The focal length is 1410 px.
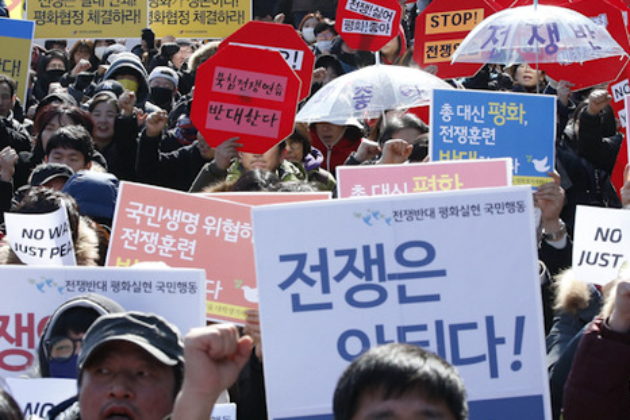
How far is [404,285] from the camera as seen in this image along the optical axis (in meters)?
3.39

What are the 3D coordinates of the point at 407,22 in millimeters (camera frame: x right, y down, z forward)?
(986, -2000, 15079)

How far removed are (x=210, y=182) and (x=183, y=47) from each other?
5577 mm

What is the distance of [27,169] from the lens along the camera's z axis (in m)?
8.80

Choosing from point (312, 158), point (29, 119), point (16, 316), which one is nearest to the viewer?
point (16, 316)

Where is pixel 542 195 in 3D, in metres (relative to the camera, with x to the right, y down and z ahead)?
(0.93, -0.06, 5.74)

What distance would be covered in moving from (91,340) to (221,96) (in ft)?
14.6

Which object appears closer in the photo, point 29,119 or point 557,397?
point 557,397

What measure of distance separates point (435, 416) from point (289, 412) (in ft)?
2.95

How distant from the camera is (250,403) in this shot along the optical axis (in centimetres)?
403

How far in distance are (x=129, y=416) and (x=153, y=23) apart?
31.4ft

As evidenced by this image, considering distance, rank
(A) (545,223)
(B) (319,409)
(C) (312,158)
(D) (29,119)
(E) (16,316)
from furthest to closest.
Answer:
(D) (29,119)
(C) (312,158)
(A) (545,223)
(E) (16,316)
(B) (319,409)

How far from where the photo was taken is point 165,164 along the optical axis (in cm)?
843

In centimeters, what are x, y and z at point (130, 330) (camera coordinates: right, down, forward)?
(-40, 26, 309)

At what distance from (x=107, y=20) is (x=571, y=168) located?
5179 mm

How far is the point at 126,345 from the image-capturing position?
309 centimetres

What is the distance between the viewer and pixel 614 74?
8.67 m

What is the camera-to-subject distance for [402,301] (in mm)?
3377

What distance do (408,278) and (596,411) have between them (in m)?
0.56

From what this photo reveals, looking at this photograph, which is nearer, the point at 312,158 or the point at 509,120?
the point at 509,120

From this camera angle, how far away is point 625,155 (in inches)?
289

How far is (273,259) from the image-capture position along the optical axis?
11.0 feet
